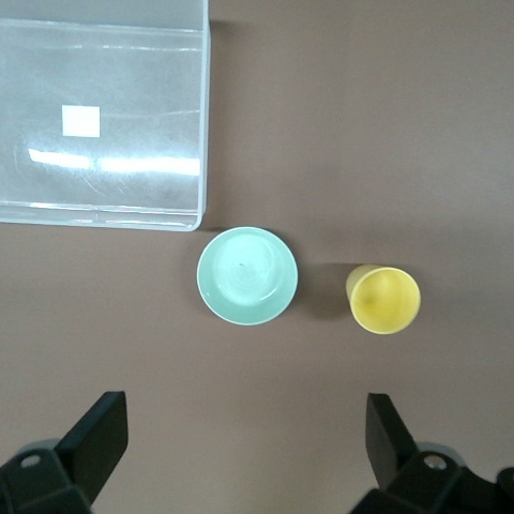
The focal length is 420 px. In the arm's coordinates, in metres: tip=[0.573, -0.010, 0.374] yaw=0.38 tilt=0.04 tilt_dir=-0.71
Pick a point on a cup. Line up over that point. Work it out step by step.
Cup: pixel (383, 295)
Spot straight below the gripper: (258, 274)
Gap right in the picture ~ 0.158 m
Gap up in the picture ~ -0.028 m
Picture right, in the arm's axes = (cos(yaw), sin(yaw)) = (cos(0.38), sin(0.38)) = (0.929, 0.371)
Picture up, in the arm's axes = (-sin(yaw), cos(yaw)) = (-0.371, 0.929)
Move = gap right * picture right + gap up * picture up = 0.158 * (0.929, 0.371) + (-0.028) * (-0.371, 0.929) = (0.157, 0.033) m
Goal = tip + move = (0.573, -0.010) + (0.157, 0.033) = (0.730, 0.023) m
Distance to move = sqrt(0.157**2 + 0.033**2) = 0.160 m
Lined up already (within 0.02 m)? 0.160 >= 0.02, so no
